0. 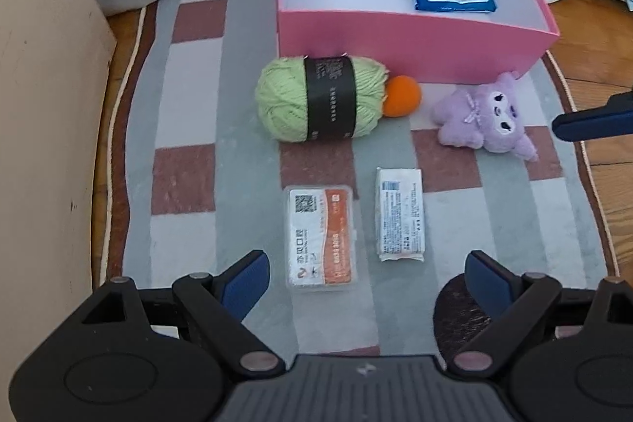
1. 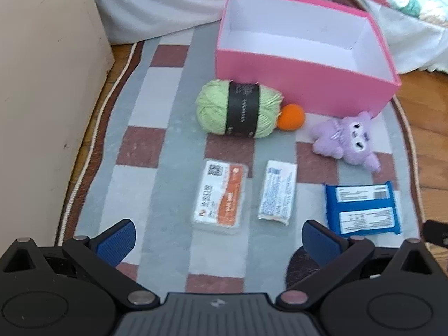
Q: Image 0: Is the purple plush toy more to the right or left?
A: Right
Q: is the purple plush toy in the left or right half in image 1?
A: Right
